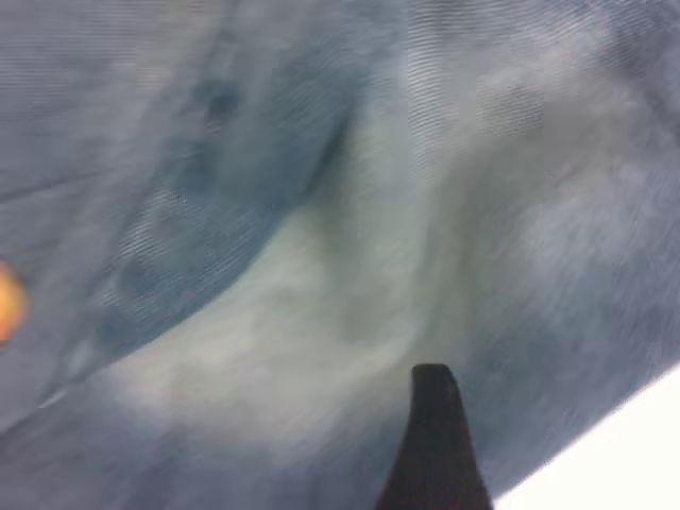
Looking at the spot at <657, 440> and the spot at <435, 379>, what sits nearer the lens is the spot at <435, 379>.
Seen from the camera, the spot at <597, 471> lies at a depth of 16.7 cm.
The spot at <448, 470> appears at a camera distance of 9.0 cm.
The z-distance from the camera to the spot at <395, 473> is 9.0 cm.
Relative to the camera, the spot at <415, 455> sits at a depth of 9.4 cm.
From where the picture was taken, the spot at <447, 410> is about 10.6 cm away.
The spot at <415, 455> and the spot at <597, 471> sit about 9.5 cm from each other.
